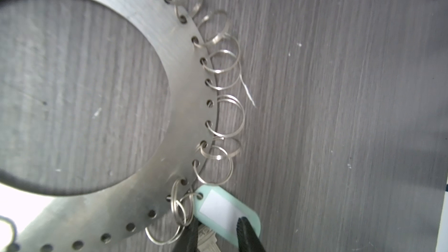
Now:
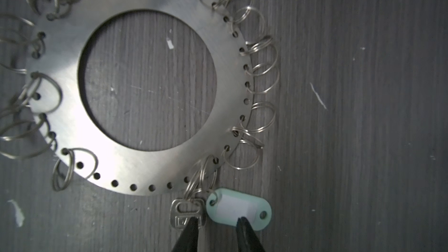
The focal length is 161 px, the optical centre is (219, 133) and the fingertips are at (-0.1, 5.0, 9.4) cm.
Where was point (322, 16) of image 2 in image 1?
out of view
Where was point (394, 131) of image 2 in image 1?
[320, 137]
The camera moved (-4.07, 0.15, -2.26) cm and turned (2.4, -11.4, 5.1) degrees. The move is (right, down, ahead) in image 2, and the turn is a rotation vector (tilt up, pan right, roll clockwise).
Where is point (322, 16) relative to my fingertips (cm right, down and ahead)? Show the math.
In image 1: out of view, so can't triangulate
Depth: about 12.7 cm
Right of the camera: about 8.2 cm
Down from the camera: about -8.7 cm
Offset = (right, down, depth) - fingertips = (8.2, -8.7, 12.7) - (-0.1, 5.0, 9.4) = (8.3, -13.7, 3.3) cm
Would the fingertips close on that exact spot? no
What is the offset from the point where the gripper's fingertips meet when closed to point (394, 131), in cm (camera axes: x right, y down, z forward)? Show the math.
In image 1: (320, 137)
Lens distortion: small
Without the rotation = (320, 137) rotated by (-2.4, 11.4, -5.1) degrees = (372, 133)
Shift in x = 372 - 394 = -22 px
Pixels from centre = 372 - 219 = 153 px
Depth = (focal length * move right - pixels from centre * move ahead) / shift = (161 * (-4.07) - 153 * (-2.26)) / (-22) = (-655.27 - (-345.78)) / (-22) = -309.49 / (-22) = 14.1 cm
Right of the camera: about 15.5 cm
Down from the camera: about -0.2 cm
Offset = (right, down, depth) - fingertips = (15.5, -0.2, 14.1) - (-0.1, 5.0, 9.4) = (15.6, -5.2, 4.7) cm
Would the fingertips close on that exact spot? no
